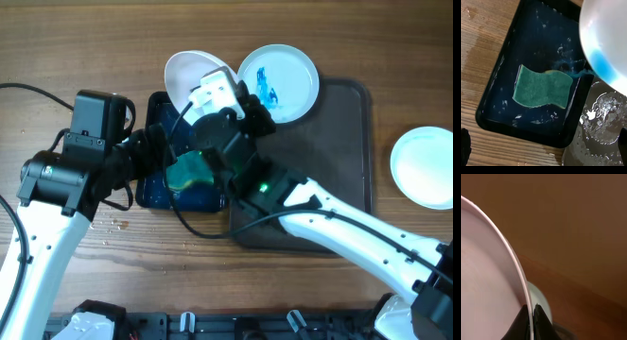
Between pixel <547, 281> and pixel <612, 295>, the greater distance from the camera belongs to pixel <612, 295>.
Of the two, pixel <599, 275> and pixel <483, 206>, the one nearest the camera is pixel <483, 206>.
Relative to the camera, pixel <494, 301> sits at a depth of 0.110 meters.
